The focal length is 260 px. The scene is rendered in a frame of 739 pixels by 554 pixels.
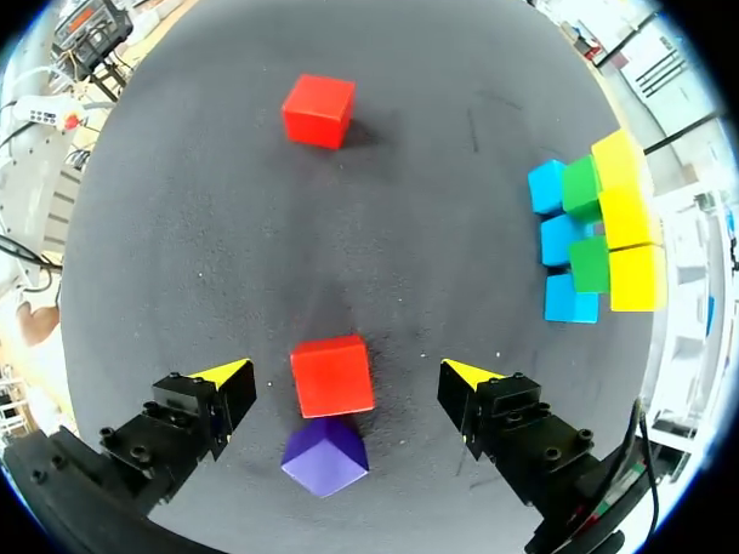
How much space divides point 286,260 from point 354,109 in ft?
0.333

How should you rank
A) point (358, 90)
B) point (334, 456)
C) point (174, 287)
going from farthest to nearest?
point (358, 90)
point (174, 287)
point (334, 456)

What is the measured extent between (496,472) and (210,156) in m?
0.286

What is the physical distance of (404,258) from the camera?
5.12 inches

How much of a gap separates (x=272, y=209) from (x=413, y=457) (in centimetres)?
16.2

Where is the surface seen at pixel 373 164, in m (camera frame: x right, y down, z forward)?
(0.002, -0.062, 0.132)

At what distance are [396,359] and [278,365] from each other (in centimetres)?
6.0

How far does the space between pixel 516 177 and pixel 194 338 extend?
222mm

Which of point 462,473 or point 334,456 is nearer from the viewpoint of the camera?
point 334,456

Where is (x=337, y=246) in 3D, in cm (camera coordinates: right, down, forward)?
(-1.6, -1.5, 12.7)

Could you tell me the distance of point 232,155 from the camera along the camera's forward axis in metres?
0.124

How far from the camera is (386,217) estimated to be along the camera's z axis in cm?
13.1

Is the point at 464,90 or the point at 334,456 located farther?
the point at 464,90

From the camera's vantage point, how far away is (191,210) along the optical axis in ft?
0.389

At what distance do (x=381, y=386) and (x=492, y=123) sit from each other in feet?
0.619

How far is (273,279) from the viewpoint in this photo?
0.400 feet

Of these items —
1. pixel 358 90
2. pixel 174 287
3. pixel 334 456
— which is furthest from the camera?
pixel 358 90

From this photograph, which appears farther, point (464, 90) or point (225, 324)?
point (464, 90)

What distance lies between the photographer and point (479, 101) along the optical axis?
0.484ft

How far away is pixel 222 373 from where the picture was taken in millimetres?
79

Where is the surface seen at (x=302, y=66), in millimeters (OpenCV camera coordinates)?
(-46, -153, 134)

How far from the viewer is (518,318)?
0.445ft

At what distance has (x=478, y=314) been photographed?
0.133 metres
